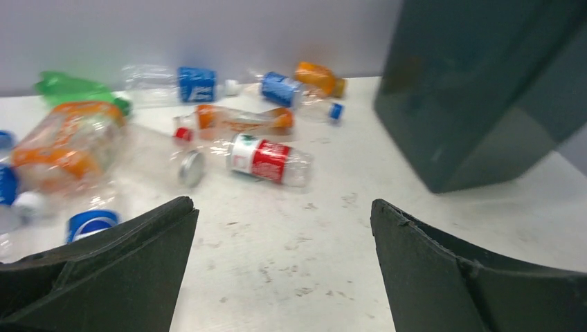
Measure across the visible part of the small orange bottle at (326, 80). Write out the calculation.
True size ≈ 11.4 cm
Edge pixels: (297, 67), (344, 89)
Size in pixels = √((344 − 297)² + (89 − 67)²) = 52 px
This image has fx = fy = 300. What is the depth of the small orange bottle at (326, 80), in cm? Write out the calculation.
Distance from the camera = focal length × true size / size in pixels = 300 × 11.4 / 52 = 65.8 cm
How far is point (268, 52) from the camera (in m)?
0.631
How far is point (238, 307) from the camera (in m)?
0.367
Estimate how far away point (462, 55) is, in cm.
40.0
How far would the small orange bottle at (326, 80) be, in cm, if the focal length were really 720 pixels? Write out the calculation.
Distance from the camera = focal length × true size / size in pixels = 720 × 11.4 / 52 = 157.8 cm
